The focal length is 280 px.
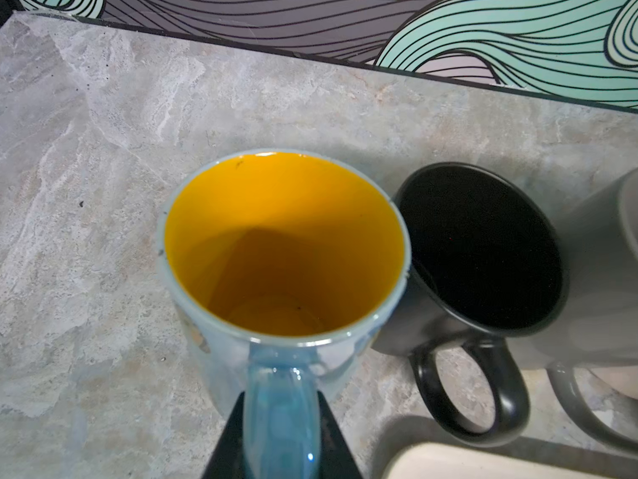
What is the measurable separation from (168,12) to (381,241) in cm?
38.3

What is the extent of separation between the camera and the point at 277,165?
107 mm

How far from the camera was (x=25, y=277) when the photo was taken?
17.4 cm

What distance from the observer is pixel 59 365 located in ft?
0.523

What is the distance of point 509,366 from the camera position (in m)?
0.138

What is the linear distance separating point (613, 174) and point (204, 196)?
42.2 cm

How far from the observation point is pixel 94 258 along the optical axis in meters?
0.190

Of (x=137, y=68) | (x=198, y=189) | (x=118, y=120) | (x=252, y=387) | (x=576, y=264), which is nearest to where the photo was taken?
(x=252, y=387)

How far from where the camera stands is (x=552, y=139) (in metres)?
0.346

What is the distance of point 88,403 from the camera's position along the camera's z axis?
0.155 m

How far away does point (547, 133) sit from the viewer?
35.0cm

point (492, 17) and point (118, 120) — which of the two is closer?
point (118, 120)

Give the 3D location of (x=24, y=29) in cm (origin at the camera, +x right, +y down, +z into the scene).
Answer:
(-31.7, -21.3, 26.4)

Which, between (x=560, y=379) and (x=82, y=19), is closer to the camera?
(x=560, y=379)

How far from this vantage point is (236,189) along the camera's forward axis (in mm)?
106

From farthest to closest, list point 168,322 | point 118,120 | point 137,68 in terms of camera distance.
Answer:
1. point 137,68
2. point 118,120
3. point 168,322

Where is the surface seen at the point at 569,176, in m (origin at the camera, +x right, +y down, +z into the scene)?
(0.250, -0.060, 0.325)

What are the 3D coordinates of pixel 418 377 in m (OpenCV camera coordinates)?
(0.060, 0.080, 0.185)

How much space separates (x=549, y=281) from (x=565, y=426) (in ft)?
0.450

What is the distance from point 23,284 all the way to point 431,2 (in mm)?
445

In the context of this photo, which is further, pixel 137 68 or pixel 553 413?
pixel 137 68

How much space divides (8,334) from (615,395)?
42.3 centimetres

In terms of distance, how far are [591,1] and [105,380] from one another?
53.6 cm
